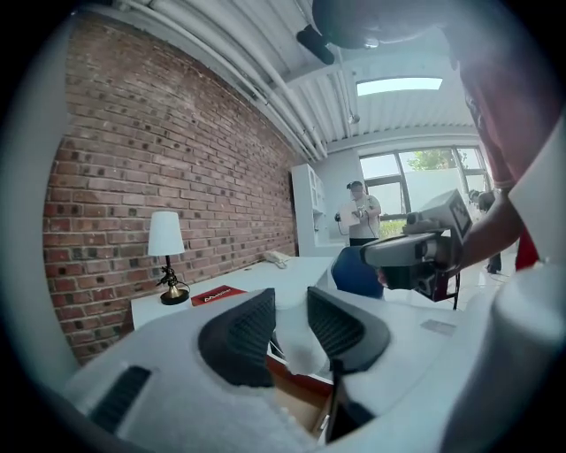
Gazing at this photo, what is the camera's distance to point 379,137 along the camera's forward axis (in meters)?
2.167

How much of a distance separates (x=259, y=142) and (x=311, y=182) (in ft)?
2.927

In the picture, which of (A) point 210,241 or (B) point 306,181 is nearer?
(A) point 210,241

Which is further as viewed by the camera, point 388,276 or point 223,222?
point 223,222

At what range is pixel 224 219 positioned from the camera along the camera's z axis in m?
0.923

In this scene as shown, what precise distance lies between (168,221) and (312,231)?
152.5cm

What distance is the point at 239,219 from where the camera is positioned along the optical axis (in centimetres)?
105.2

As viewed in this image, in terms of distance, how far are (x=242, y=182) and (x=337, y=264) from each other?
41.98 inches

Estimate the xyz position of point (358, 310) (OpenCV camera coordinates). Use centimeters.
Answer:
(4.0, 4.7, 6.1)

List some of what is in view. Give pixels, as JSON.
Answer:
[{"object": "person", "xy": [359, 212]}]

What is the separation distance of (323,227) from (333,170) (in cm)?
142.1

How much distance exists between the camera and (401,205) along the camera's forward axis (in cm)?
240.0

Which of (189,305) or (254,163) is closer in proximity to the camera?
(189,305)

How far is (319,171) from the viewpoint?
2932 millimetres

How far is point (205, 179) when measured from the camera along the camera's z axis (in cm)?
80.1

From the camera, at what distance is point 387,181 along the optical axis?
250.0cm

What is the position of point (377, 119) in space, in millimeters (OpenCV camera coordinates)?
(1765, -2068, 1869)

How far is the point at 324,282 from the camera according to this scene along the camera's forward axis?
3.398ft
